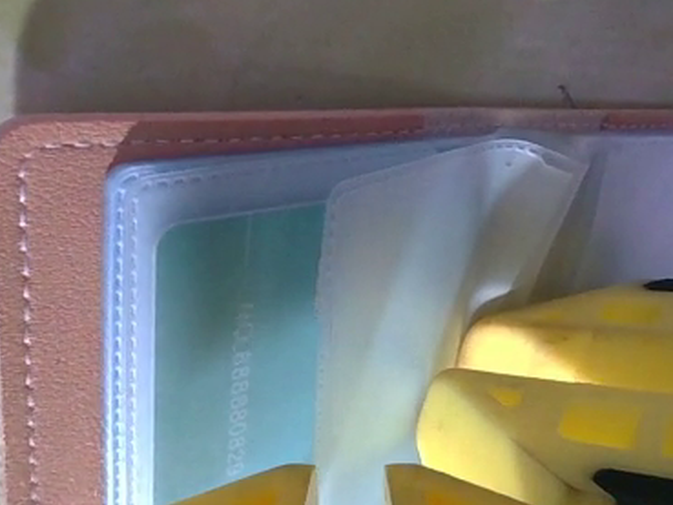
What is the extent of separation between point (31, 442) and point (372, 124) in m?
0.063

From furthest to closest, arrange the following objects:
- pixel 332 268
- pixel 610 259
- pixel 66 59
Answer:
pixel 610 259, pixel 332 268, pixel 66 59

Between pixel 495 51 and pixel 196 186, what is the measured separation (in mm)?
55

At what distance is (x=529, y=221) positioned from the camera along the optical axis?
12.9 cm

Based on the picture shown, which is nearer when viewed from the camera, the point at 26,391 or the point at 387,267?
the point at 26,391

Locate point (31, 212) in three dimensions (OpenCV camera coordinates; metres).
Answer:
(-0.035, -0.005, 0.083)

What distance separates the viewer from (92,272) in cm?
8.8

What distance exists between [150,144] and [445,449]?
6.4 centimetres

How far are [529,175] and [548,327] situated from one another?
0.027m

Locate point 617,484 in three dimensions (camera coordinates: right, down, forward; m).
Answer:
(0.033, 0.027, 0.083)

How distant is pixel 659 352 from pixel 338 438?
54 mm

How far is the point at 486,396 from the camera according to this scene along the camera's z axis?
107 mm

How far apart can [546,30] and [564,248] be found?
43 mm

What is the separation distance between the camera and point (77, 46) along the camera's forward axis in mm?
80

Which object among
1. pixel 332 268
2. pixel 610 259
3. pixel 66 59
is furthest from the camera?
pixel 610 259

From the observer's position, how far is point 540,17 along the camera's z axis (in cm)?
11.6

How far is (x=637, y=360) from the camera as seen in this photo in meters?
0.119

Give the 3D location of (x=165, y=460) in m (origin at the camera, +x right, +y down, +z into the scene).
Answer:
(-0.024, 0.029, 0.102)

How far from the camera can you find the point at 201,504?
0.258 feet

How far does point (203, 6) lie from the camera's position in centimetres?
8.6

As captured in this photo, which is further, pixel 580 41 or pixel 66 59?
pixel 580 41

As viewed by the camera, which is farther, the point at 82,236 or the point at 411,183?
the point at 411,183

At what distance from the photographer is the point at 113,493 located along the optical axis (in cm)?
10.2
